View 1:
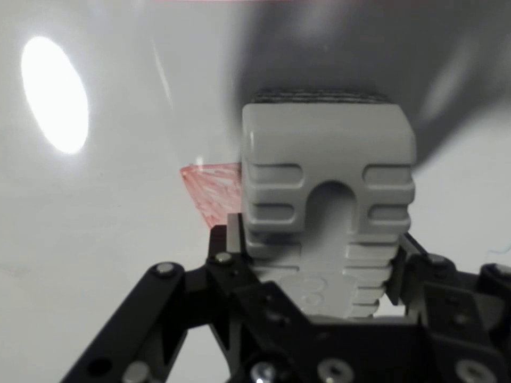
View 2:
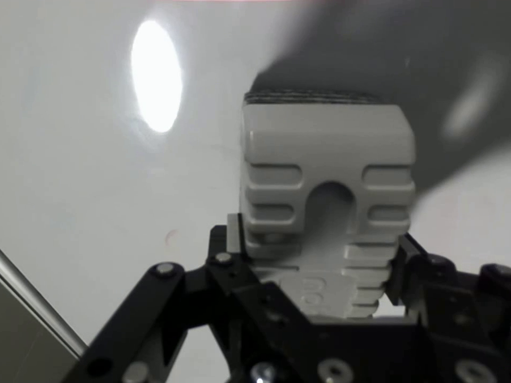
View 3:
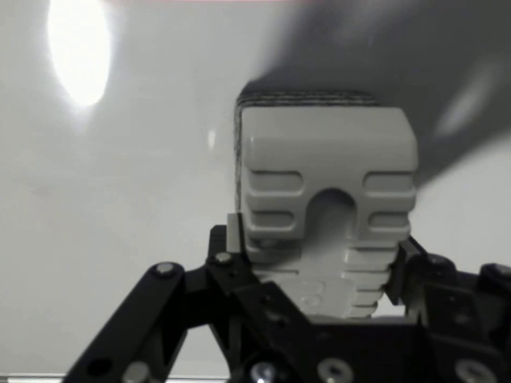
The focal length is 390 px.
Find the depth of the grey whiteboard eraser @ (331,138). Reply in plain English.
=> In this image, the depth of the grey whiteboard eraser @ (331,138) is roughly 4.8in.
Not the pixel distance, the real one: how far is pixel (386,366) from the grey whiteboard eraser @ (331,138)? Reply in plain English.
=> The estimated distance from the grey whiteboard eraser @ (331,138) to pixel (386,366) is 2.6in.
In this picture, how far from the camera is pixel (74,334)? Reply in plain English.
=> From the lens, pixel (74,334) is about 13.8in away.
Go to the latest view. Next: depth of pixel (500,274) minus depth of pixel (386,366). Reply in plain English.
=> Measured from the camera, pixel (500,274) sits behind pixel (386,366) by 1.3in.
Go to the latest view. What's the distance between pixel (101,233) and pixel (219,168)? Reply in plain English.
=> Taking depth into account, pixel (101,233) and pixel (219,168) are 3.8in apart.
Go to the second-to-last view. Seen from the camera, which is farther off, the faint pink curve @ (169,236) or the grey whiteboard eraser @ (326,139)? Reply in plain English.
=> Depth comparison of the faint pink curve @ (169,236) and the grey whiteboard eraser @ (326,139): the farther is the faint pink curve.
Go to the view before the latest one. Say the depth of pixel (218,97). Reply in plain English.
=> Pixel (218,97) is at a depth of 6.8in.
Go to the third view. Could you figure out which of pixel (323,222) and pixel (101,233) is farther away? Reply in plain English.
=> Depth comparison of pixel (323,222) and pixel (101,233): the farther is pixel (101,233).
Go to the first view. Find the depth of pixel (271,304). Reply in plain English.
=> The range from the camera to pixel (271,304) is 3.8in.
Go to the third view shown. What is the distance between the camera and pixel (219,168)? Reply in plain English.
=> Looking through the camera, pixel (219,168) is about 7.8in away.
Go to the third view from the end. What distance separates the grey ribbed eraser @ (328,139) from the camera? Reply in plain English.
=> Along the camera's viewing axis, the grey ribbed eraser @ (328,139) is 4.8in out.
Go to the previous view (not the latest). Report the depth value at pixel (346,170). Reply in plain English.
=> Pixel (346,170) is at a depth of 4.9in.
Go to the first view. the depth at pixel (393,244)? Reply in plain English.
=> In camera coordinates, pixel (393,244) has a depth of 5.4in.
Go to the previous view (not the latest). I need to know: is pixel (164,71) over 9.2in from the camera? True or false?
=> False.
